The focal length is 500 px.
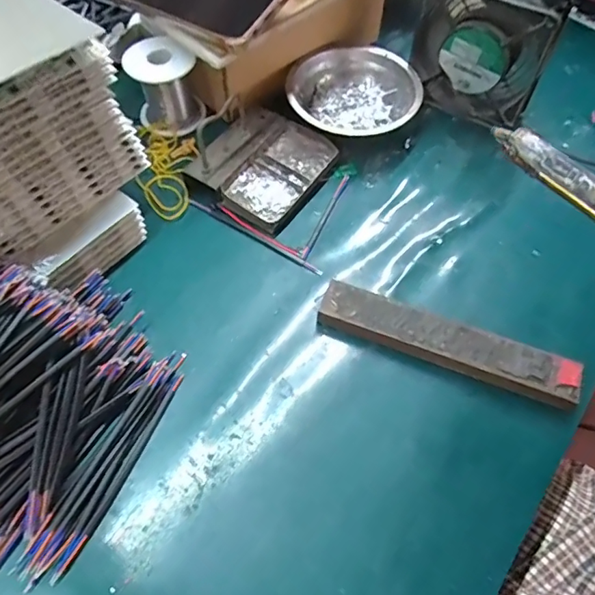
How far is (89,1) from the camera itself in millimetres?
553

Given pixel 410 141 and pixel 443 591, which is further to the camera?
pixel 410 141

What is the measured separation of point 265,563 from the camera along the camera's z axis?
309 millimetres

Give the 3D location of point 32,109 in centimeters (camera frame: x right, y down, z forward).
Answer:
(-17.0, -12.1, 31.8)

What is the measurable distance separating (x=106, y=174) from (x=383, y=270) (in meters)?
0.238

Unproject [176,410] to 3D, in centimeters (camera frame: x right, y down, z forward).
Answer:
(-8.7, 8.1, 35.3)

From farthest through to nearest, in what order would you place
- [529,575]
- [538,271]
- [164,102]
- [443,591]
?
1. [164,102]
2. [538,271]
3. [529,575]
4. [443,591]

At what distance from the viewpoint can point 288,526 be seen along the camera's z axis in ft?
1.049

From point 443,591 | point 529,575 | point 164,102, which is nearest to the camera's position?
point 443,591

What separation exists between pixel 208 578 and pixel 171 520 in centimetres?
4.2

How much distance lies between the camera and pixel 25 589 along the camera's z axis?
0.958 feet

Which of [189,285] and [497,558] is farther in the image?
[189,285]

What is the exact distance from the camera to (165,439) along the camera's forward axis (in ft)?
1.125

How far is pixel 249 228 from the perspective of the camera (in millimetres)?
434

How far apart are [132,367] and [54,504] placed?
0.324 ft

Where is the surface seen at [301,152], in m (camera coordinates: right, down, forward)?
(0.004, -0.138, 0.471)

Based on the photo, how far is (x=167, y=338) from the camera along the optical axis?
1.253ft

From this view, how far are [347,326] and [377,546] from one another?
0.492ft

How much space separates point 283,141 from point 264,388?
0.245 metres

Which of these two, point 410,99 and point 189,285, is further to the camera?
point 410,99

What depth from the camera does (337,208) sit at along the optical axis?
1.464 ft

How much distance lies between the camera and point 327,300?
1.245 ft

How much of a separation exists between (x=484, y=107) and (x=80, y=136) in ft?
1.225
